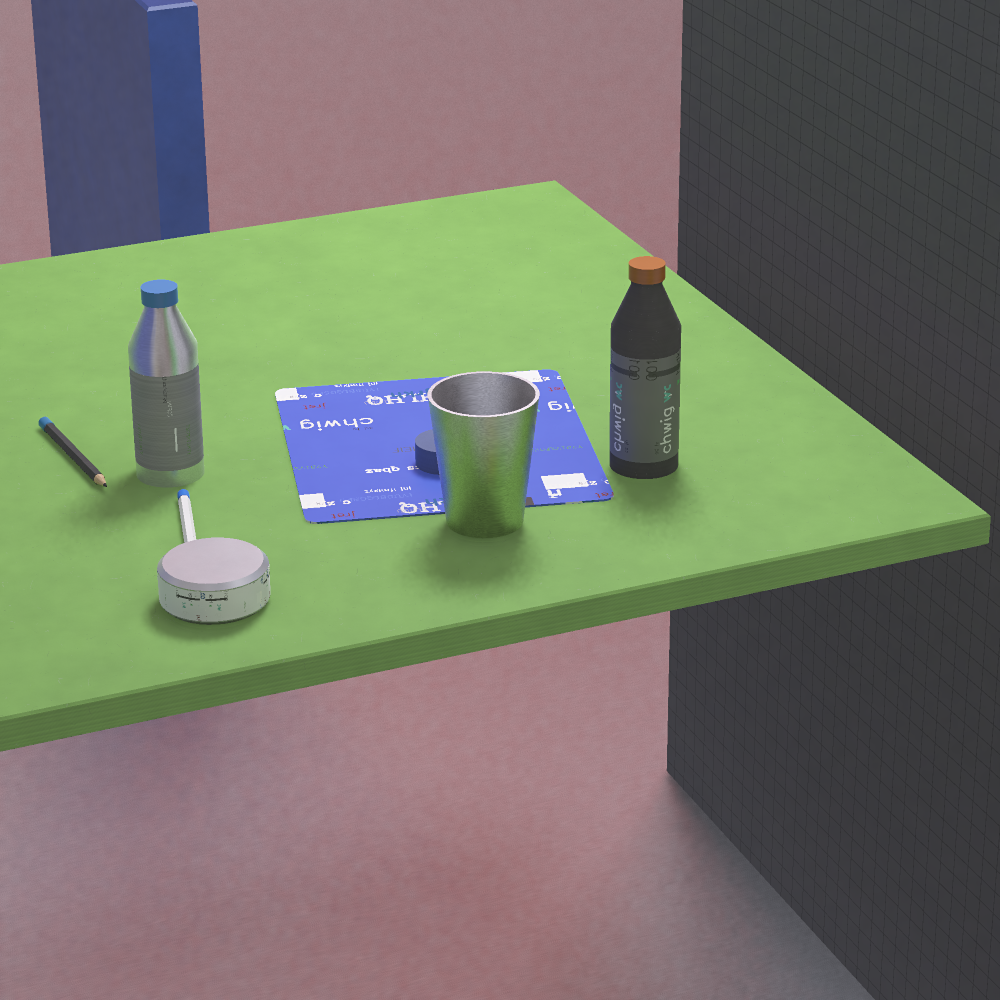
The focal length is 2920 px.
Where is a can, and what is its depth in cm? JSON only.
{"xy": [213, 581], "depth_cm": 219.5}
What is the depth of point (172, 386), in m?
2.384
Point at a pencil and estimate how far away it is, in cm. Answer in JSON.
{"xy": [72, 451], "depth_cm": 246.5}
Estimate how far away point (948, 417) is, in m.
2.708
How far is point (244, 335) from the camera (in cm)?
271.3
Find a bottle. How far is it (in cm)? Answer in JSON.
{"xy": [645, 376], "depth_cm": 238.9}
